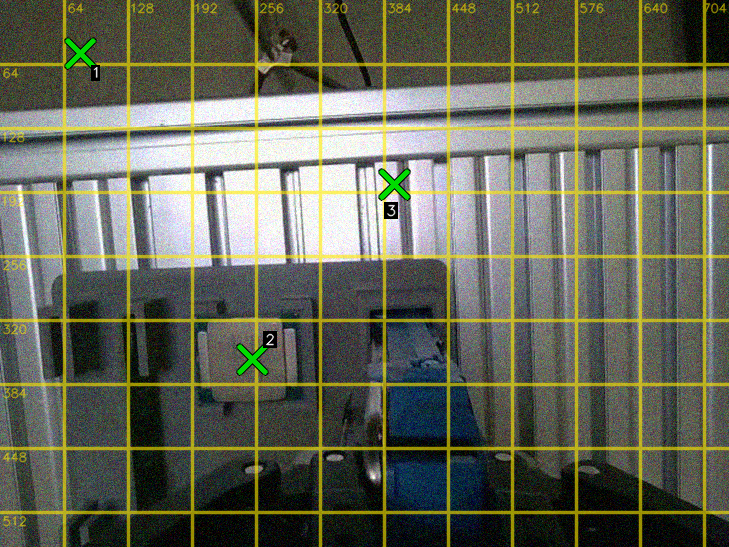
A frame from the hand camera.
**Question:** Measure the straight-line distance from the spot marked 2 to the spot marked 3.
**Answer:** 5 inches.

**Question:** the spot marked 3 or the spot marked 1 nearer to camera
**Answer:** The spot marked 3.

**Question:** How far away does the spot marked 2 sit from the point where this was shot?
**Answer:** 9 inches.

